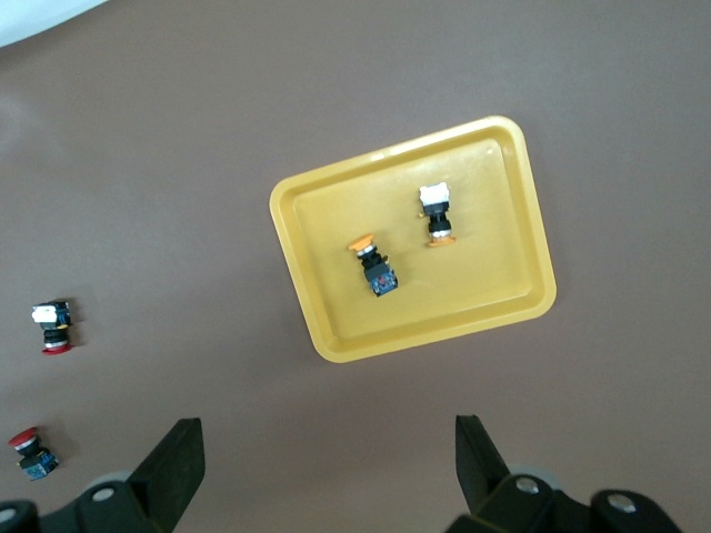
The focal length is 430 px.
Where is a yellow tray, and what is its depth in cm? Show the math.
Pixel: (490, 280)
Edges: (293, 281), (539, 209)
Apparent size = sqrt((539 - 293)**2 + (281 - 209)**2) = 256 px
True size ~ 33.0 cm
Depth = focal length * true size / apparent size = 430 * 33.0 / 256 = 55.4 cm
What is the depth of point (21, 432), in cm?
72.3
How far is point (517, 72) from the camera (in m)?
0.527
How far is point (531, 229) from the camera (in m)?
0.544
